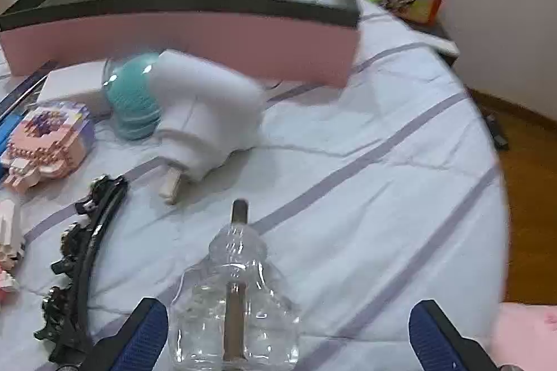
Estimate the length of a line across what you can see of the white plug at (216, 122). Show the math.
Real size ≈ 5.0 cm
Opposite edges: (156, 127), (262, 119)
Apparent size = √((262 − 156)² + (127 − 119)²) = 106 px
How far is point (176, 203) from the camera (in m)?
0.159
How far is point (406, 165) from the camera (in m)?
0.190
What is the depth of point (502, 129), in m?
1.438
